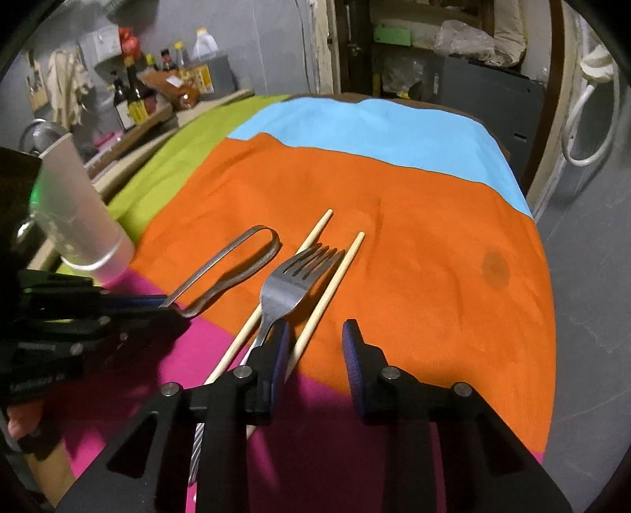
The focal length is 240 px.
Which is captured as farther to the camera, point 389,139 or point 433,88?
point 433,88

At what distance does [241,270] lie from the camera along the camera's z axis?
0.498 feet

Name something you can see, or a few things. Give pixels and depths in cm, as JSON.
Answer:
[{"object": "fork", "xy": [292, 284], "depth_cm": 12.4}]

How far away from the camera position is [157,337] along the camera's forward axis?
11.7 cm

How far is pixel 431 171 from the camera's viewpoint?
0.190 meters

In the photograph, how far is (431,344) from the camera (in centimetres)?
10.8

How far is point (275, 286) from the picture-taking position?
12.4 cm

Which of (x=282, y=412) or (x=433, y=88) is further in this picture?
(x=433, y=88)

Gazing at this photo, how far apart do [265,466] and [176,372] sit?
70 millimetres

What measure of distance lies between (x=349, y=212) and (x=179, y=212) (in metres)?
0.152

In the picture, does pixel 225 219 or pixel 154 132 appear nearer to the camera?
pixel 225 219

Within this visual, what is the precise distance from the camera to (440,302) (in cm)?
12.2

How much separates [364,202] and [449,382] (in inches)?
5.37

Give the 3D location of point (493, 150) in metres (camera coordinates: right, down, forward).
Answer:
(0.221, -0.138, 0.212)

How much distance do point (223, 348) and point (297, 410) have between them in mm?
52

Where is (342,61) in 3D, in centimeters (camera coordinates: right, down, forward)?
(8.9, -60.2, 53.3)

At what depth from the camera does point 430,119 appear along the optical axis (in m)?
0.252

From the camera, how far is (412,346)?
0.358 ft
